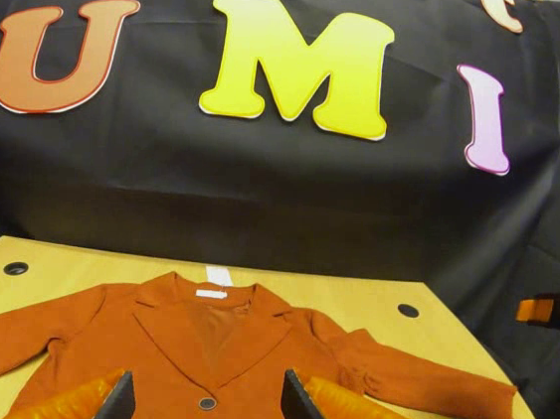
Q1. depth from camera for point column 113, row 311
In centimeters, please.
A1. 42.0 cm

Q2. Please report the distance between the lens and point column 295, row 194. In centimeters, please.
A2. 59.0 cm

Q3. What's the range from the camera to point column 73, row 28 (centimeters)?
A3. 42.2 cm

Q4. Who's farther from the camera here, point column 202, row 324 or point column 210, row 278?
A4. Point column 210, row 278

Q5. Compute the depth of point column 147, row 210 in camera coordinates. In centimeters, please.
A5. 56.1 cm

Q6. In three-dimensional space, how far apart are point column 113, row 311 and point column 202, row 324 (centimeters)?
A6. 14.4 cm

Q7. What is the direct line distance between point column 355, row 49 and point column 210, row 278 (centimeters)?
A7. 58.6 cm

